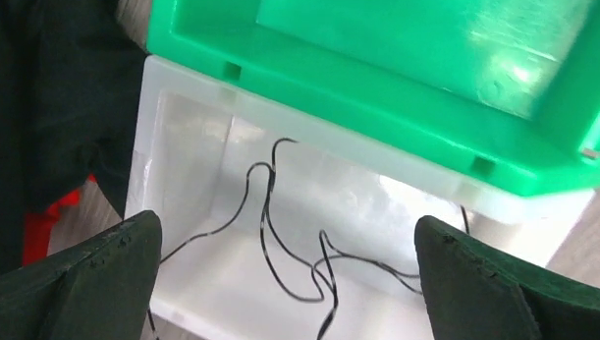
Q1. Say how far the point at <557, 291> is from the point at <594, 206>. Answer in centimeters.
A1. 15.8 centimeters

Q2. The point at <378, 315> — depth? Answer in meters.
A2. 0.233 meters

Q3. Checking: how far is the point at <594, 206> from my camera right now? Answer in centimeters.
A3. 20.5 centimeters

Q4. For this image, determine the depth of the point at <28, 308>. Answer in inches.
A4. 2.9 inches

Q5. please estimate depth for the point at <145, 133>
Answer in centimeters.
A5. 16.7 centimeters

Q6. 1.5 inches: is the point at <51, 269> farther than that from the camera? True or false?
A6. True

